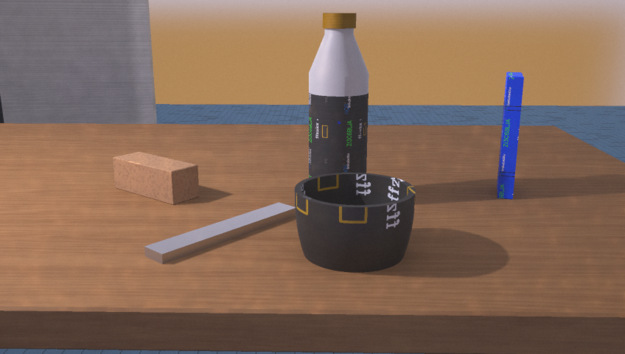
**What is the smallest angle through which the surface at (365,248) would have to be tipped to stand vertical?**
9 deg.

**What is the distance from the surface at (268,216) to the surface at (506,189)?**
23.7 centimeters.

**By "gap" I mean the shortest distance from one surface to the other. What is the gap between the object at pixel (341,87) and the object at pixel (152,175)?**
10.8 centimeters.

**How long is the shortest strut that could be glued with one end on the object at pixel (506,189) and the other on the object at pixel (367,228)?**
15.6 centimeters.

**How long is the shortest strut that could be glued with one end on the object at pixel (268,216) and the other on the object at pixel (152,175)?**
8.5 centimeters.

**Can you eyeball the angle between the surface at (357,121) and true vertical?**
0 deg.

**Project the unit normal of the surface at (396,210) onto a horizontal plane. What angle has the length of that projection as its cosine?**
1 deg.

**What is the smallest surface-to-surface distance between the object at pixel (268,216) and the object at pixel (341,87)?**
3.3 centimeters.

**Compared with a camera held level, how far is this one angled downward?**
16 deg.

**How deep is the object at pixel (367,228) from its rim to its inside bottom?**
4.7 centimeters.

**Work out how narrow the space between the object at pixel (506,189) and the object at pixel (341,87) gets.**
12.9 centimeters.

